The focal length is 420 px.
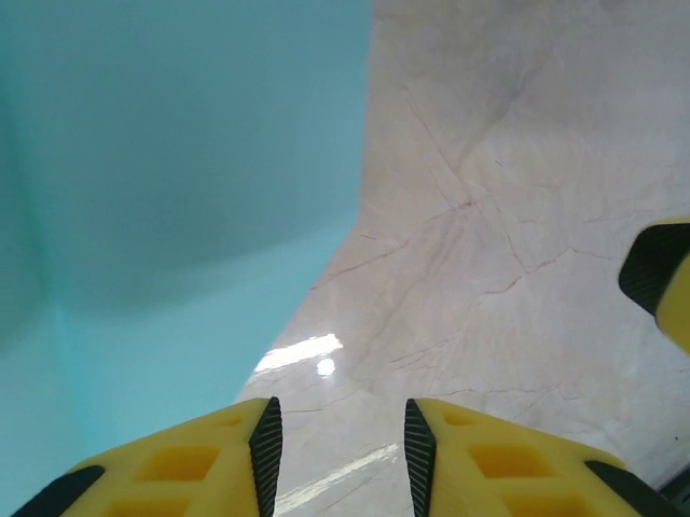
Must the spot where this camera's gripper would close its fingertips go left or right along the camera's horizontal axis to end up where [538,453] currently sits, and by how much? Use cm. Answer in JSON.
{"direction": "right", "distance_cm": 3.1}

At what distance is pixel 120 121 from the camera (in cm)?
11.2

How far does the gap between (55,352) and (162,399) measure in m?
0.034

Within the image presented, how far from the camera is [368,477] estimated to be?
0.189 metres

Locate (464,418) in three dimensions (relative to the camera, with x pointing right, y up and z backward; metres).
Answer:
(0.023, -0.029, -0.078)

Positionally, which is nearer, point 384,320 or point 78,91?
point 78,91

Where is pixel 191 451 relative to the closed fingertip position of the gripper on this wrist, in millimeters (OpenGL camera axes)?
(-26, 3, 22)

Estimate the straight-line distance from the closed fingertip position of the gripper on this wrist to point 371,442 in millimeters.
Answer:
103

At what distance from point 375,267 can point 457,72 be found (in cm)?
8.2

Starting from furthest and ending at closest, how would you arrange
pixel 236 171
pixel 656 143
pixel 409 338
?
pixel 656 143
pixel 409 338
pixel 236 171

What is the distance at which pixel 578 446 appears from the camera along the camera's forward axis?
0.068m

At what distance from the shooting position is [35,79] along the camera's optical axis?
101 millimetres

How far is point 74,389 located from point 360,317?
9.7 cm

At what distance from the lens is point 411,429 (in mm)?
85

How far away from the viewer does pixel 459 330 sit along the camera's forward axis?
0.197m

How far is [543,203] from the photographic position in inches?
8.15

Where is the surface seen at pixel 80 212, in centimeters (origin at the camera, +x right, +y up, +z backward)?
(-6.9, 1.3, -11.2)

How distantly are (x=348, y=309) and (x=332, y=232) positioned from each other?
0.104 ft

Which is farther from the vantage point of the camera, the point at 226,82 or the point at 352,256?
the point at 352,256

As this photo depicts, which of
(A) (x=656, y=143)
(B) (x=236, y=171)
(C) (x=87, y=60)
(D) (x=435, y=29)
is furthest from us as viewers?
(A) (x=656, y=143)

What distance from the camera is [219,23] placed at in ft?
0.388

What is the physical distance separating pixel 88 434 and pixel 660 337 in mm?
363

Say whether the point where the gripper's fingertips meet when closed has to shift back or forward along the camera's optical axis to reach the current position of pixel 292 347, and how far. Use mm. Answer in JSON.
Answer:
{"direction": "forward", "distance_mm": 61}

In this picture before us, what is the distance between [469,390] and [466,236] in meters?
0.080

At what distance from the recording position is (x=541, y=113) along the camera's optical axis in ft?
0.631

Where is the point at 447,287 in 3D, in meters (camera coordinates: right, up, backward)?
(0.048, -0.012, -0.187)

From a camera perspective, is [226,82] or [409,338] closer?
[226,82]
